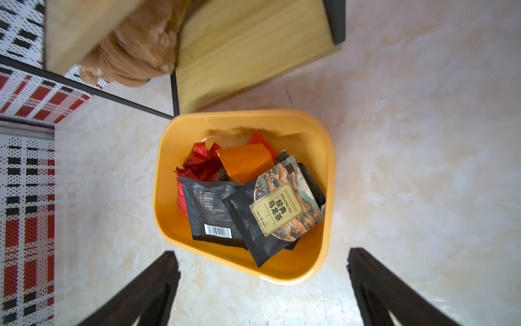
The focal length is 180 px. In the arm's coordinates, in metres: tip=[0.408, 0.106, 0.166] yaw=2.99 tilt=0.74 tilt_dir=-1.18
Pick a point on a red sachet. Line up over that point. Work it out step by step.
Red sachet: at (257, 138)
Spot straight below the gripper: (308, 226)
Offset right in the picture ≈ -0.063 m
Offset up in the picture ≈ 0.099 m
Picture right, in the arm's axes = (cos(yaw), sin(yaw)) = (cos(2.99), sin(2.99)) = (-0.989, 0.151)
Picture up, in the arm's axes = (-sin(yaw), cos(yaw)) = (-0.151, -0.989)
Move = offset right × picture right + offset up × picture up = -0.063 × (-0.989, 0.151) + 0.099 × (-0.151, -0.989) = (0.047, -0.107) m
Target = tip + move = (0.408, 0.106) + (0.047, -0.107) = (0.455, -0.001) m
Distance to move = √(0.047² + (-0.107)²) = 0.117 m
Lined up before the move (within 0.02 m)? 0.117 ≥ 0.02, so no
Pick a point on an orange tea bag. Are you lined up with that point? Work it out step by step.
Orange tea bag: at (247, 161)
Spot straight below the gripper: (308, 226)
Offset right in the picture ≈ -0.065 m
Offset up in the picture ≈ 0.068 m
Picture right, in the arm's axes = (cos(yaw), sin(yaw)) = (cos(2.99), sin(2.99)) = (-0.989, 0.151)
Picture up, in the arm's axes = (-sin(yaw), cos(yaw)) = (-0.151, -0.989)
Move = offset right × picture right + offset up × picture up = -0.065 × (-0.989, 0.151) + 0.068 × (-0.151, -0.989) = (0.054, -0.077) m
Target = tip + move = (0.408, 0.106) + (0.054, -0.077) = (0.462, 0.029) m
Distance to move = √(0.054² + (-0.077)²) = 0.094 m
Lined up (within 0.02 m)? 0.094 ≥ 0.02, so no
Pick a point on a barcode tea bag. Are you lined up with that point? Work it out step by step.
Barcode tea bag: at (212, 226)
Spot straight below the gripper: (308, 226)
Offset right in the picture ≈ -0.114 m
Offset up in the picture ≈ -0.006 m
Picture right, in the arm's axes = (cos(yaw), sin(yaw)) = (cos(2.99), sin(2.99)) = (-0.989, 0.151)
Picture up, in the arm's axes = (-sin(yaw), cos(yaw)) = (-0.151, -0.989)
Move = offset right × picture right + offset up × picture up = -0.114 × (-0.989, 0.151) + (-0.006) × (-0.151, -0.989) = (0.114, -0.011) m
Target = tip + move = (0.408, 0.106) + (0.114, -0.011) = (0.522, 0.095) m
Distance to move = √(0.114² + (-0.011)²) = 0.115 m
Lined up (within 0.02 m)? 0.115 ≥ 0.02, so no
